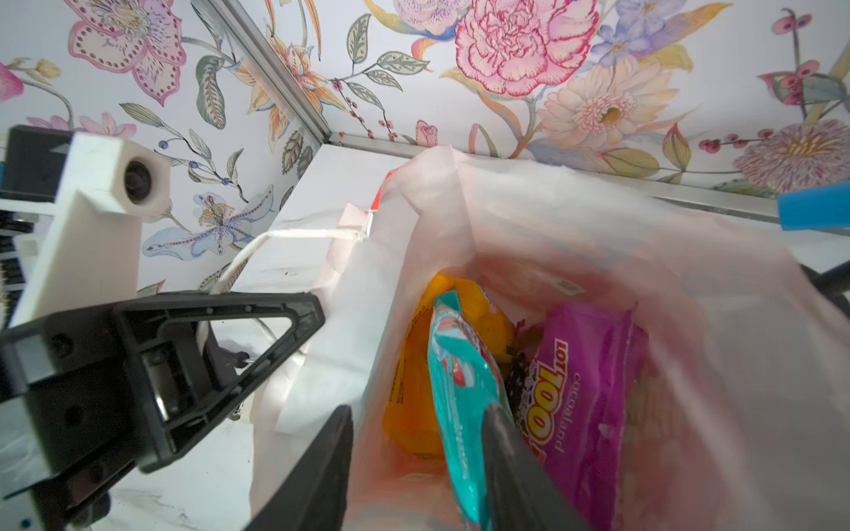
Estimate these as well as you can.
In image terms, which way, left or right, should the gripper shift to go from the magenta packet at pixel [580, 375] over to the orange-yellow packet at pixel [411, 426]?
left
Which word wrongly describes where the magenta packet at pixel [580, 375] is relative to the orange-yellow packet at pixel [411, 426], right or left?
left
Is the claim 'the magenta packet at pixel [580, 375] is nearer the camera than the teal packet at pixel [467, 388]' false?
yes
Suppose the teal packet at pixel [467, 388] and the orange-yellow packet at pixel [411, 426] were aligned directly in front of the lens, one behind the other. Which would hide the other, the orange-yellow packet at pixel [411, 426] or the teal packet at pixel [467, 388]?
the teal packet
